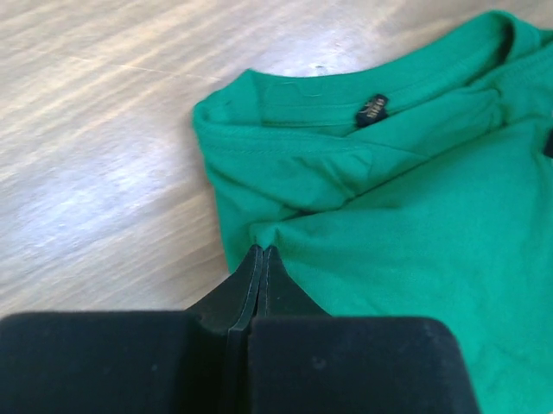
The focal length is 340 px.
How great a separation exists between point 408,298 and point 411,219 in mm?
45

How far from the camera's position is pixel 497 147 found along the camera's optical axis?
18.5cm

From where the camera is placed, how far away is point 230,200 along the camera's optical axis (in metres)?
0.170

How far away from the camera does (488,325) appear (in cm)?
21.1

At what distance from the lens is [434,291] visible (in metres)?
0.187

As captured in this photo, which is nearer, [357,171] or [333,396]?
[333,396]

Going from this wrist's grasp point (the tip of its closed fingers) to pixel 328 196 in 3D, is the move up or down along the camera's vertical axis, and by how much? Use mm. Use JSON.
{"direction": "up", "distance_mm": 27}

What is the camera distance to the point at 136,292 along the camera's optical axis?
174 millimetres

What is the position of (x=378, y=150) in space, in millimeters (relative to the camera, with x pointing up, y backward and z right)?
(32, -179, 53)

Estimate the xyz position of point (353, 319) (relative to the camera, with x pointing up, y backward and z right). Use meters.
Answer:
(-0.011, -0.033, 0.007)

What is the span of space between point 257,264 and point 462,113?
148mm

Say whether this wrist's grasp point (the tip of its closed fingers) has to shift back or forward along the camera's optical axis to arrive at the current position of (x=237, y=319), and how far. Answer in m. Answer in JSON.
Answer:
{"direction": "back", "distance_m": 0.077}

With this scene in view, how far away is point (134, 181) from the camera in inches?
6.43

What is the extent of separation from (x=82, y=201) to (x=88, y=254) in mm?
27

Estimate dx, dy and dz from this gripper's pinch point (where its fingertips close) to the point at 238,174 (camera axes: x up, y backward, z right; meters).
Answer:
(0.037, -0.017, -0.013)

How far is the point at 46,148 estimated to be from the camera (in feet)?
0.499

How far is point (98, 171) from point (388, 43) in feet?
0.529

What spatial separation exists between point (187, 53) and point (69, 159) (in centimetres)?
7.3

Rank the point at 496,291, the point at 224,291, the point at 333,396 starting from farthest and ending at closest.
the point at 496,291
the point at 224,291
the point at 333,396

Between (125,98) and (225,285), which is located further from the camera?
(125,98)

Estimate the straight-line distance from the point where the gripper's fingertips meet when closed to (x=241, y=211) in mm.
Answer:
31

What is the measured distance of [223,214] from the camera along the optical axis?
6.72 inches

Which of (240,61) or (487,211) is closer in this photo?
(240,61)

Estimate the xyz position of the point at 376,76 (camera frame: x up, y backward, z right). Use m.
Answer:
(0.071, -0.177, 0.051)

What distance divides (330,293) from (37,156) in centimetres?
15.3

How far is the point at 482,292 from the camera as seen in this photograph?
0.201m

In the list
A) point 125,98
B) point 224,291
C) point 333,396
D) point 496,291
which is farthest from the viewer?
point 496,291
